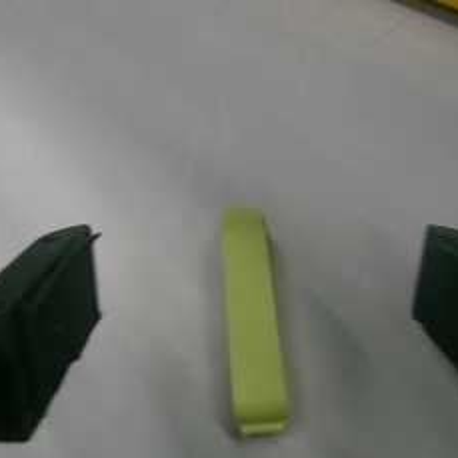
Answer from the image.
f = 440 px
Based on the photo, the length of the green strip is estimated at 0.064 m.
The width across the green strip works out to 0.012 m.
